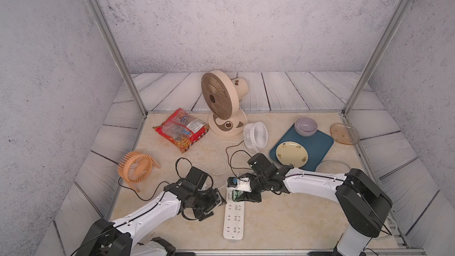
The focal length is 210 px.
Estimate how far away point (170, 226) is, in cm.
83.6
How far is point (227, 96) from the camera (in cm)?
90.9
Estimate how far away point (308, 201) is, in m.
0.896
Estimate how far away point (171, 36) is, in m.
0.940
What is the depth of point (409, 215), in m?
0.836
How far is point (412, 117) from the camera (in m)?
0.816
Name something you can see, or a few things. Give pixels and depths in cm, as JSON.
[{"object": "red snack bag", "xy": [182, 129], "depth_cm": 107.7}, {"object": "small orange fan", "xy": [133, 167], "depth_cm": 88.2}, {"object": "lilac ceramic bowl", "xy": [304, 126], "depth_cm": 111.8}, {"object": "amber glass dish", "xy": [342, 133], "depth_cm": 113.8}, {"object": "beige desk fan", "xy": [222, 95], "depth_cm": 93.3}, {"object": "small white fan", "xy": [255, 135], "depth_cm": 98.5}]
